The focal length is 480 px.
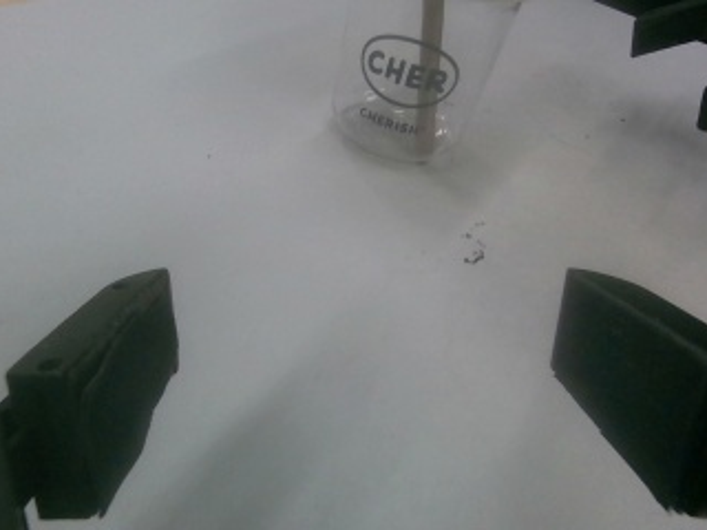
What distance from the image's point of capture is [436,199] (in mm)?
238

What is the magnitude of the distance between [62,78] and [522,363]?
0.263 meters

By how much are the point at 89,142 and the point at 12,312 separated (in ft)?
0.316

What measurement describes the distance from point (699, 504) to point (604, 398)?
0.063 feet

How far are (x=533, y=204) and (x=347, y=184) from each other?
9.6 centimetres

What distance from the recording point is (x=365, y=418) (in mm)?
156

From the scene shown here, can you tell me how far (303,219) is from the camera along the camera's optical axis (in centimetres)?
21.0

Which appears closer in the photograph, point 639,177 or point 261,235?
point 261,235

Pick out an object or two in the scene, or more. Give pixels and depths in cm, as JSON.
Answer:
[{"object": "cup", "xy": [412, 85], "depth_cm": 21.3}]

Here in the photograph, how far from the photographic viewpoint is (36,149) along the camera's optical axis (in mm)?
205

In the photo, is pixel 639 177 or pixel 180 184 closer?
pixel 180 184

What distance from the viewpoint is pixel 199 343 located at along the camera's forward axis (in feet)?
0.528

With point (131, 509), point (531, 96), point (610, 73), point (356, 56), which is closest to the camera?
point (131, 509)

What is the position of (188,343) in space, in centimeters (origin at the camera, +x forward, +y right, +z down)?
(16.0, -5.6, 2.7)

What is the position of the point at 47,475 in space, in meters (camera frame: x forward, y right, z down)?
(0.062, -0.042, 0.029)

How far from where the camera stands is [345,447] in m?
0.149

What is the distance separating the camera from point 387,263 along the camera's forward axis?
0.203m

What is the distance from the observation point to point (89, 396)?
0.063 meters
